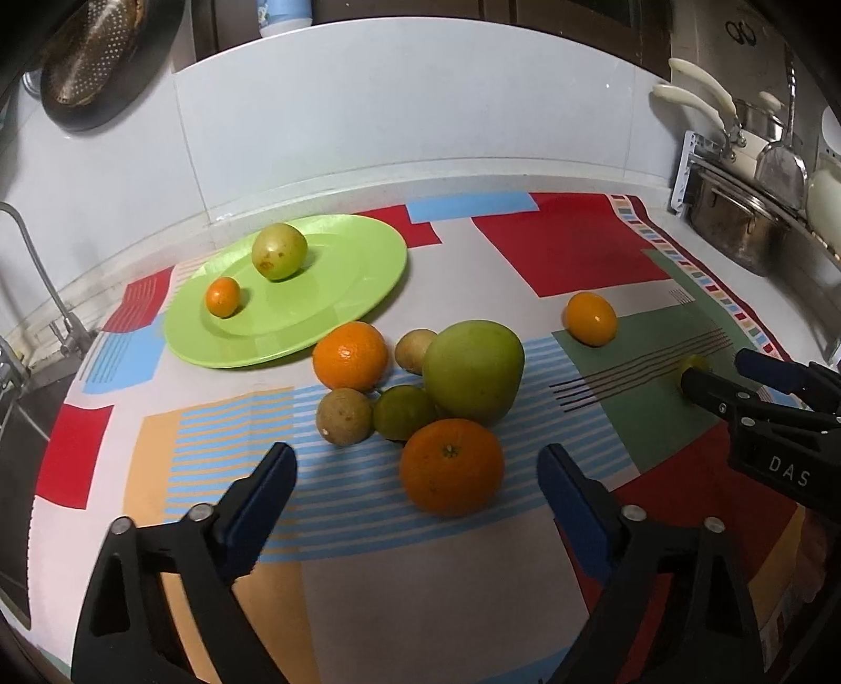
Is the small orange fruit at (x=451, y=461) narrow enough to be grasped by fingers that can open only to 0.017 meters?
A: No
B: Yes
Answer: A
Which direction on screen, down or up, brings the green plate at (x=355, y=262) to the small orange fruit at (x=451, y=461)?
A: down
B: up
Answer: A
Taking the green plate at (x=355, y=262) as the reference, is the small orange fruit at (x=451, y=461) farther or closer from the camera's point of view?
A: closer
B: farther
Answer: A
